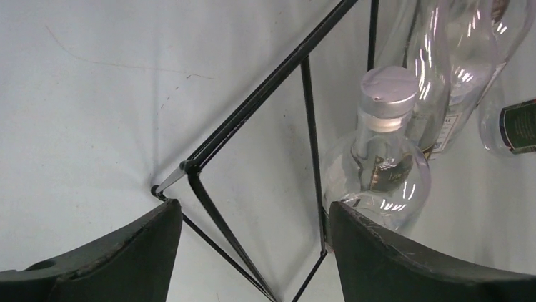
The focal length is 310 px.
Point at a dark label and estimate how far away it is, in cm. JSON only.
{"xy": [527, 118], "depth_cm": 47.2}
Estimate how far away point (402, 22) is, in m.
0.231
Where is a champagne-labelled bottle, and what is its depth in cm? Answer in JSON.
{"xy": [416, 48], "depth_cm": 23.9}
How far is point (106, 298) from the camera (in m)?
0.077
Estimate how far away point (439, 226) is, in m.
0.472
